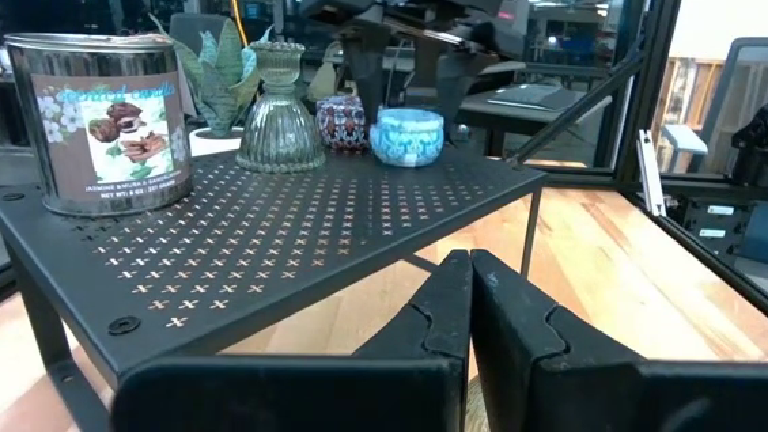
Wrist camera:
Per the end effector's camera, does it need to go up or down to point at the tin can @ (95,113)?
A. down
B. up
B. up
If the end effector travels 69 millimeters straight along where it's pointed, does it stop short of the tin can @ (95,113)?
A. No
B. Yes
B. Yes
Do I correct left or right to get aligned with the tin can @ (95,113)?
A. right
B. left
B. left
